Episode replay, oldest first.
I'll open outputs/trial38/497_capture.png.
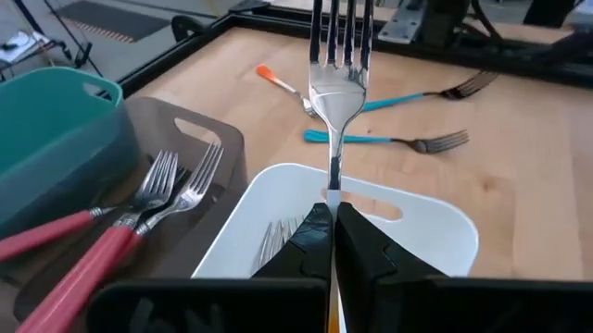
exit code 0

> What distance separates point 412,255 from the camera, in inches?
2.7 inches.
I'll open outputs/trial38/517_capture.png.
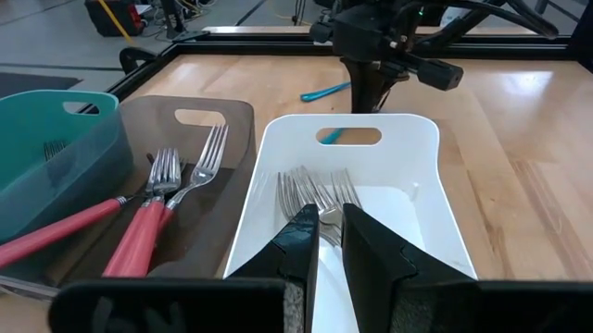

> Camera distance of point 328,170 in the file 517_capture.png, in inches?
11.7 inches.
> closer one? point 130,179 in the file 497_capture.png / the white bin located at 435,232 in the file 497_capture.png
The white bin located at 435,232 in the file 497_capture.png.
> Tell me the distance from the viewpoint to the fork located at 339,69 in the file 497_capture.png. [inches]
4.3 inches.
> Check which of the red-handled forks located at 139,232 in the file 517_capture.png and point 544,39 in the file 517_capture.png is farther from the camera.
Point 544,39 in the file 517_capture.png.
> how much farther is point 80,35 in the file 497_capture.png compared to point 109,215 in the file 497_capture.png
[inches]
94.0 inches.
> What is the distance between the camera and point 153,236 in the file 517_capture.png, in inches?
8.8 inches.
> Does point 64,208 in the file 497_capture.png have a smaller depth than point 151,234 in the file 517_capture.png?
No.
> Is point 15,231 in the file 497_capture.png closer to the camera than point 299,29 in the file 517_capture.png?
Yes.
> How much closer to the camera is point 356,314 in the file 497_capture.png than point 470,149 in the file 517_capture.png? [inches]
10.5 inches.
